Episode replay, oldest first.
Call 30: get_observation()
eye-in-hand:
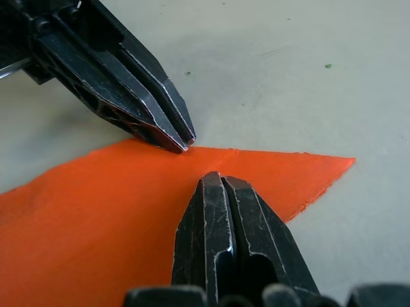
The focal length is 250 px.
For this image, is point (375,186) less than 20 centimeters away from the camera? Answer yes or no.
Yes

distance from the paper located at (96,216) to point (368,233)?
10.6 centimeters

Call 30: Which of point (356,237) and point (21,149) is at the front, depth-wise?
Point (356,237)

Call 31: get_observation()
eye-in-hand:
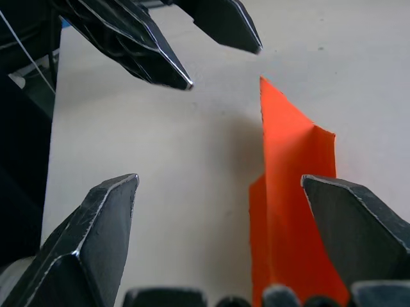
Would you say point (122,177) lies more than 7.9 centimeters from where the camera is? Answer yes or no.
Yes

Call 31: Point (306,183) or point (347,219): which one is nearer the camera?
Point (347,219)

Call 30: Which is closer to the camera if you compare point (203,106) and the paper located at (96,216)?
The paper located at (96,216)

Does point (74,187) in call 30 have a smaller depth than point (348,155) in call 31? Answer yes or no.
Yes

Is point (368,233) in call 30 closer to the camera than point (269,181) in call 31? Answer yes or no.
Yes

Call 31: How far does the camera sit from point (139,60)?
11.2 centimeters

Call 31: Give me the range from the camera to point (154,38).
10.6 centimeters

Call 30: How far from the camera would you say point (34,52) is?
10.5 centimeters

